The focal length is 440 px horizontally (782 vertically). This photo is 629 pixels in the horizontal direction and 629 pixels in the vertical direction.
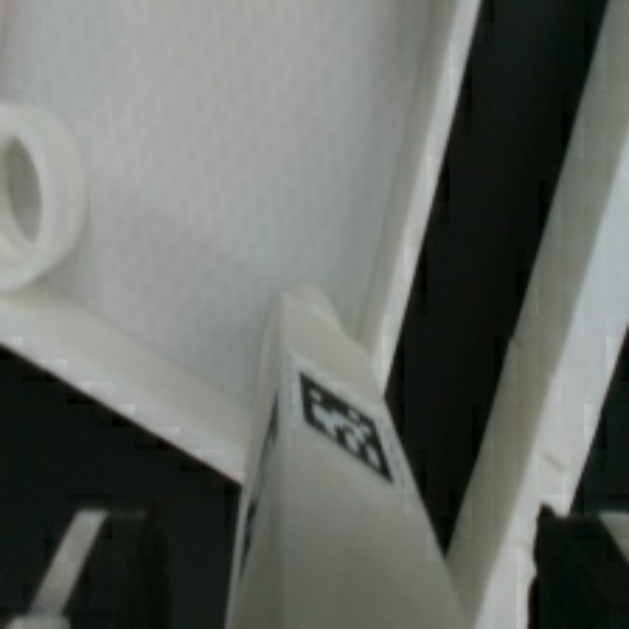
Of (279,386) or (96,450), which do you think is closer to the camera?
(279,386)

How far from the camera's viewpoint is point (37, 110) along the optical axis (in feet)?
0.48

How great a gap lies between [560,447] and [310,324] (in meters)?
0.10

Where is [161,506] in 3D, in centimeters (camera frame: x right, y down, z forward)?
(-6.4, 4.5, 18.2)

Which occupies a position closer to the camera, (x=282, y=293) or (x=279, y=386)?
(x=279, y=386)

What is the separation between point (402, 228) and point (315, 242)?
37 mm

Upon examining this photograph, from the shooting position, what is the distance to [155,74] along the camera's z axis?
15.9 cm

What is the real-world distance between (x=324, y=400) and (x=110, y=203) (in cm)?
10.4

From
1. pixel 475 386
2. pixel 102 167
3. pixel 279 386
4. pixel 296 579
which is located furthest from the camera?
pixel 475 386

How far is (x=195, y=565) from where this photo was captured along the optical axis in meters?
0.19

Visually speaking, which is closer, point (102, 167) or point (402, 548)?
point (402, 548)

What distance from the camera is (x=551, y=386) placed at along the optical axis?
162 mm

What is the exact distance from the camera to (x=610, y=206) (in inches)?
6.08

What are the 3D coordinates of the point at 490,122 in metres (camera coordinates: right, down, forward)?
(0.067, -0.041, 0.174)

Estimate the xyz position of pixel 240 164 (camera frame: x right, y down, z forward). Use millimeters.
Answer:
(-29, -31, 166)

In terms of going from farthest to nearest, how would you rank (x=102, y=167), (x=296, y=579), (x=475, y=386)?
(x=475, y=386)
(x=102, y=167)
(x=296, y=579)

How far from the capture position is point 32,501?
0.18m

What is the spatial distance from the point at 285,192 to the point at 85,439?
9.6cm

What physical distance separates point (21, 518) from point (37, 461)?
0.62 inches

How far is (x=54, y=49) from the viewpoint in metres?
0.15

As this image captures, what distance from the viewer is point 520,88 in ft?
0.57

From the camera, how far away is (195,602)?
0.618 feet

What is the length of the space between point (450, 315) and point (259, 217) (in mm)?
81
